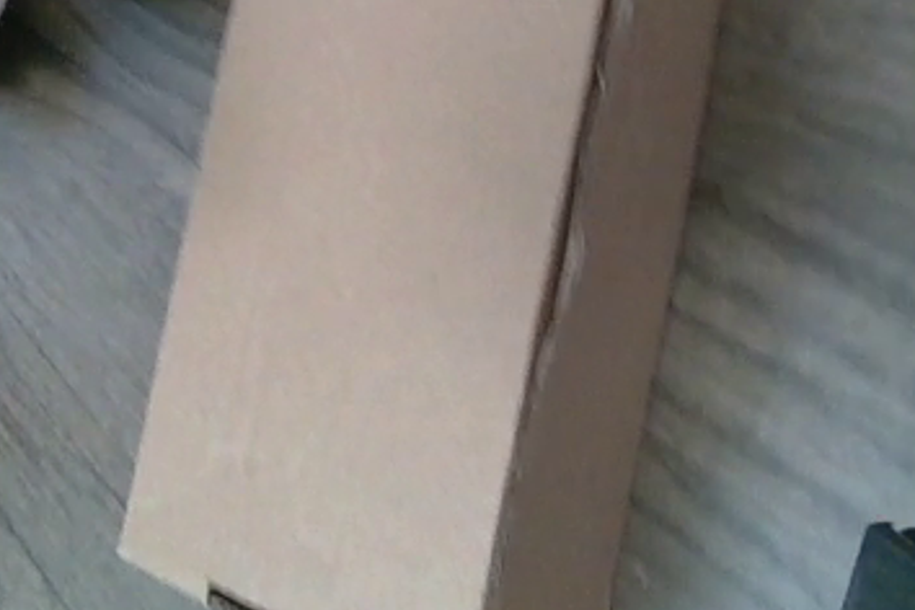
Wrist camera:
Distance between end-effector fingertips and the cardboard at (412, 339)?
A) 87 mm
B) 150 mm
A
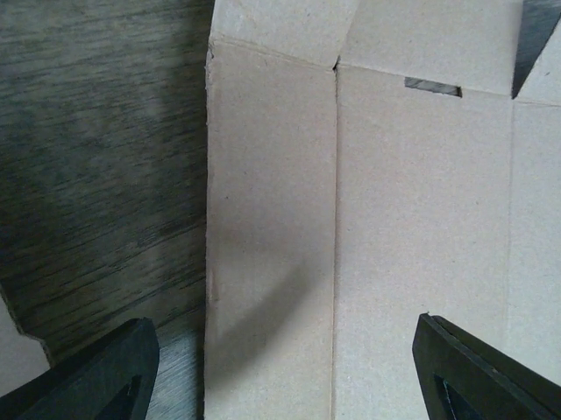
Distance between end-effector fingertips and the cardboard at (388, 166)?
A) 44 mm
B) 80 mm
B
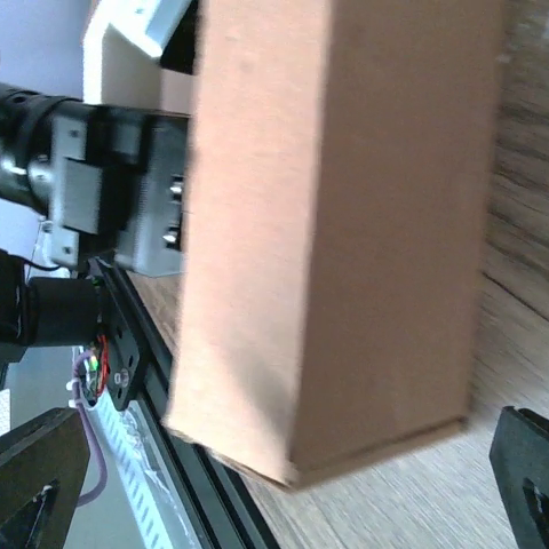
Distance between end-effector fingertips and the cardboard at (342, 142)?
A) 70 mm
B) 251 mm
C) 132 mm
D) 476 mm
A
